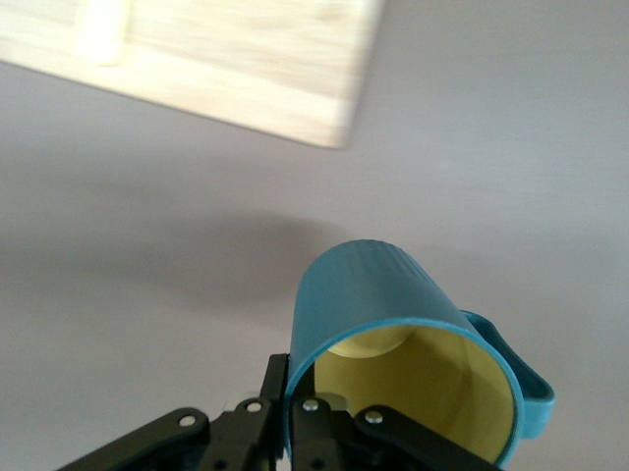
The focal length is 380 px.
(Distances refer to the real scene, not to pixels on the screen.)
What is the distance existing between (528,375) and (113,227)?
12.33 inches

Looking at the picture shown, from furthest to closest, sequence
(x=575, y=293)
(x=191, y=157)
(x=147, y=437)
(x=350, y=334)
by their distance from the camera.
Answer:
(x=575, y=293)
(x=191, y=157)
(x=350, y=334)
(x=147, y=437)

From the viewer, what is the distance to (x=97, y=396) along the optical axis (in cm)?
35.1

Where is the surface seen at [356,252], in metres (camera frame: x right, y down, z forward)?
(0.019, 0.008, 0.186)

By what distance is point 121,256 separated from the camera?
32.5 centimetres

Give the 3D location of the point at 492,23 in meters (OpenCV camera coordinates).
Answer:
(0.134, -0.163, 0.286)

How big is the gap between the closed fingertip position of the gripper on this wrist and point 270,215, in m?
0.174

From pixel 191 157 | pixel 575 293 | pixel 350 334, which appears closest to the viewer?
pixel 350 334

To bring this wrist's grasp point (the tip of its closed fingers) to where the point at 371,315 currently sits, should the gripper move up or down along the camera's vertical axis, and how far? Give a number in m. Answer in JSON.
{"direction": "up", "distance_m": 0.034}

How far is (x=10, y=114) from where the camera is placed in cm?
29.8

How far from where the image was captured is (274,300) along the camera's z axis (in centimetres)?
33.2

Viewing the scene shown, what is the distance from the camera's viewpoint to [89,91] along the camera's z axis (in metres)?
0.293

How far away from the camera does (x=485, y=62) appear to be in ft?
0.958

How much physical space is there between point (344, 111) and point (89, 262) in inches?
9.81

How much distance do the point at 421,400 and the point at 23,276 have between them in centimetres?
34.0

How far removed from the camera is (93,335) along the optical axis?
0.339 metres

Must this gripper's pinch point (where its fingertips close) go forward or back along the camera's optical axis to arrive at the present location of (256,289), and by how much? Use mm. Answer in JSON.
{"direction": "forward", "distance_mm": 167}

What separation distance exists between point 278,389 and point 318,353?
21mm

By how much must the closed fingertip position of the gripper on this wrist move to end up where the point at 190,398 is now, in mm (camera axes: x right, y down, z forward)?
(-107, 91, 188)

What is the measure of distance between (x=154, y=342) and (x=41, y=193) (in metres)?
0.157

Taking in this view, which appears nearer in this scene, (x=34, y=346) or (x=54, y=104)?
(x=54, y=104)

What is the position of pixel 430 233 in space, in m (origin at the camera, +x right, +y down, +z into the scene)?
(0.096, -0.003, 0.319)

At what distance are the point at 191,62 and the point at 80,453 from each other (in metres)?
0.374

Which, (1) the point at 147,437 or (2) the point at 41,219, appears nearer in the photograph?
(1) the point at 147,437

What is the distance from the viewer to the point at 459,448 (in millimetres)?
95

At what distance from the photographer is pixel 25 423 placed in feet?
1.166

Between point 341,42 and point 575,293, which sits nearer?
point 341,42
